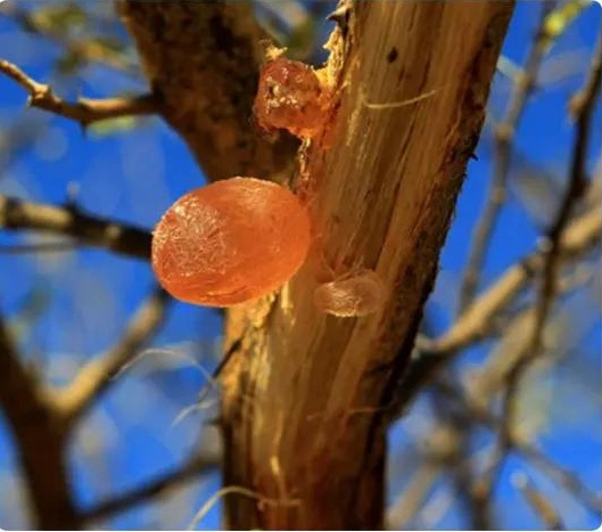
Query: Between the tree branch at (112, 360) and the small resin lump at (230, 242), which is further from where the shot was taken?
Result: tree branch
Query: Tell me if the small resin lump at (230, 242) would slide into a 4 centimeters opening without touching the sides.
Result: yep
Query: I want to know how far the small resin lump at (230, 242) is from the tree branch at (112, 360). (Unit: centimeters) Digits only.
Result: 22.5
